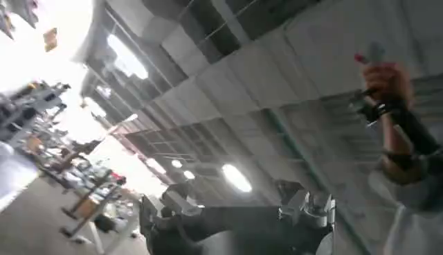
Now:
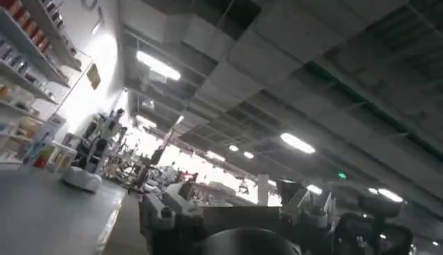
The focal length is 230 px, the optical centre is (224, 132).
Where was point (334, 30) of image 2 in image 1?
[294, 89]
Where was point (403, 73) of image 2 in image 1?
[338, 146]
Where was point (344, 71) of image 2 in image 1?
[294, 127]
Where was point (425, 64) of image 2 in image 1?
[355, 144]
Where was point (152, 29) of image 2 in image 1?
[134, 21]
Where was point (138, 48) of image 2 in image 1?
[112, 32]
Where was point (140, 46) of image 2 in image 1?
[115, 31]
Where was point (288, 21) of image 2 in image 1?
[259, 66]
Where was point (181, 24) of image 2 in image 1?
[165, 29]
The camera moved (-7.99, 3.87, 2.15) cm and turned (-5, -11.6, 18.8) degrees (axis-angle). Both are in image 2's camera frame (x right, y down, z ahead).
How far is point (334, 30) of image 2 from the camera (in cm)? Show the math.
In image 1: (294, 89)
Lens distortion: small
Without the rotation = (294, 89) rotated by (5, 11.6, -18.8) degrees = (327, 33)
Parallax in x = 327 − 334 = -7 px, too small to triangulate
Depth ≈ 274.8 cm
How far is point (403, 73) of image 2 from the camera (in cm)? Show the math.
In image 1: (338, 146)
Lens distortion: small
Without the rotation = (338, 146) rotated by (5, 11.6, -18.8) degrees = (398, 76)
Parallax in x = 398 − 403 = -5 px, too small to triangulate
Depth ≈ 362.5 cm
